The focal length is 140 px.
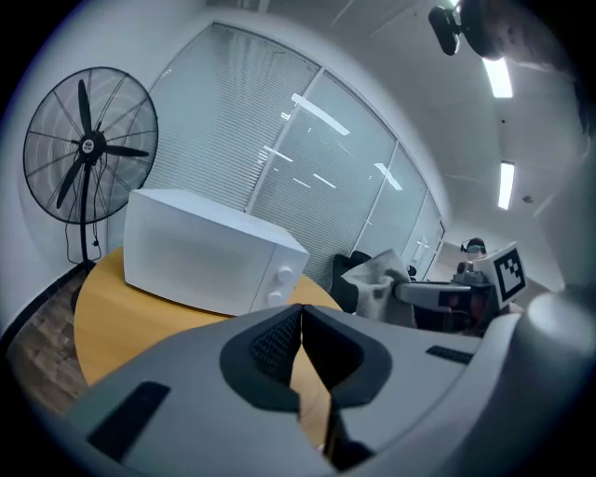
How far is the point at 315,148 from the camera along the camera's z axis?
3.161 feet

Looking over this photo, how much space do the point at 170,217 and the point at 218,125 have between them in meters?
0.864

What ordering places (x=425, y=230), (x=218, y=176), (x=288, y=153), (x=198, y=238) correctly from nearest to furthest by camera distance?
(x=198, y=238)
(x=218, y=176)
(x=288, y=153)
(x=425, y=230)

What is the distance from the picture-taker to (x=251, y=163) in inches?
33.47

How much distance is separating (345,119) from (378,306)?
4.589 feet

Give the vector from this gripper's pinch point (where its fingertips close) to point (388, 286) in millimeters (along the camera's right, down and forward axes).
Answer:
(118, 15, 63)

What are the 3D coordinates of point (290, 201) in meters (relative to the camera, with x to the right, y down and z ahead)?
(-0.069, -0.273, 1.023)

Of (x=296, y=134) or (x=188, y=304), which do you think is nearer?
(x=188, y=304)

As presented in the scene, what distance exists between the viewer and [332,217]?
1.201 m

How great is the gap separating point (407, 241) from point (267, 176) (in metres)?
2.125

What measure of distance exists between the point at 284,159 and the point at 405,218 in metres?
1.738

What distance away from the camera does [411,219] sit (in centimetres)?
171.0

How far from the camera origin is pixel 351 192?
47.10 inches

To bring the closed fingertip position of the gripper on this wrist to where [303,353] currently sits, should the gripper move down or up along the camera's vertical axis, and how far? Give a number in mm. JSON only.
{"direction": "down", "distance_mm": 262}

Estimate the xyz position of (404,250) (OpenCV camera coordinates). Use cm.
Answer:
(161.0, 18.1, 185.6)

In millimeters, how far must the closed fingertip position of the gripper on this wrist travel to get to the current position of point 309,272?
1208

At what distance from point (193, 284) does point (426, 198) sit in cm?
282.6

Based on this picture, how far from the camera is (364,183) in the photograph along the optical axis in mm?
1221

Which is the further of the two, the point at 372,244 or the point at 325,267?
the point at 372,244

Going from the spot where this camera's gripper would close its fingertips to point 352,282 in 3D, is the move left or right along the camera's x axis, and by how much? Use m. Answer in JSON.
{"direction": "right", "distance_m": 0.072}

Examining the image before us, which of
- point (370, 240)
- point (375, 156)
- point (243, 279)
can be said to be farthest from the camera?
point (370, 240)

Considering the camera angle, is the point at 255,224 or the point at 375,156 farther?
the point at 375,156

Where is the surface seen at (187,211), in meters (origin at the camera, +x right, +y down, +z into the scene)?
(-0.227, -0.056, 0.239)

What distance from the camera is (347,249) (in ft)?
4.519

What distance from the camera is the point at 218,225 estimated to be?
0.268 meters

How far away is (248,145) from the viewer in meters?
0.802

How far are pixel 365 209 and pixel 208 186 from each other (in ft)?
4.461
